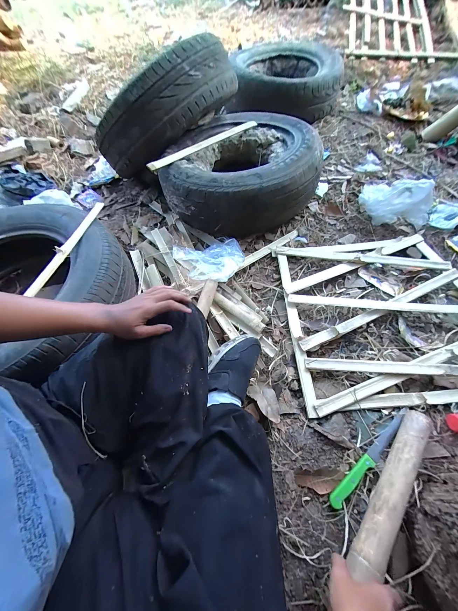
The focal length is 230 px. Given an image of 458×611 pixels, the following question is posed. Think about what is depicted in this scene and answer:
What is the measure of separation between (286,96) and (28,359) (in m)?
1.44

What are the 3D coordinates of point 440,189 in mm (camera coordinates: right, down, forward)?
(832, -456, 898)

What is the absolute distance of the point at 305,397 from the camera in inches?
21.35

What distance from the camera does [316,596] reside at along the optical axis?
378mm

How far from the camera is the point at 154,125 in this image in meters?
0.80

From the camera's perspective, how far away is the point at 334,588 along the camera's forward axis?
29.8cm

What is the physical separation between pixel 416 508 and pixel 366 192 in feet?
2.96

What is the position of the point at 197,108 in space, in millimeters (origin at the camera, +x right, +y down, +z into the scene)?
(-109, -677, 785)

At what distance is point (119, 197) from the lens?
3.521ft

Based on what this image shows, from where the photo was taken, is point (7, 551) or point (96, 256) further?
point (96, 256)

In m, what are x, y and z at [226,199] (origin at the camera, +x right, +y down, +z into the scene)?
(-0.008, -0.312, 0.670)

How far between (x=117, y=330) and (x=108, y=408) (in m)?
0.14

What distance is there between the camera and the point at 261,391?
1.779ft

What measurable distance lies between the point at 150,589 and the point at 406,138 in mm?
1690

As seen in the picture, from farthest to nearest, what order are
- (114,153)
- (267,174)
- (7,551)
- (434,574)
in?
(114,153) > (267,174) > (434,574) > (7,551)

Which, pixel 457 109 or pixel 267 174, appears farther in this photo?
pixel 457 109

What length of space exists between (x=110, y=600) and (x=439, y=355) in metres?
0.71

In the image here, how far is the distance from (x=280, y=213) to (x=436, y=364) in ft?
1.91

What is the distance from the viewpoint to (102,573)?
11.15 inches

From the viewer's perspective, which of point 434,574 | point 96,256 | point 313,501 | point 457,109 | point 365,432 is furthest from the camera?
point 457,109

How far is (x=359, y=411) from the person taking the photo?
518 mm

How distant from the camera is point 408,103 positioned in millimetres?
1179

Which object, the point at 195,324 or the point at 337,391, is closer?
the point at 195,324
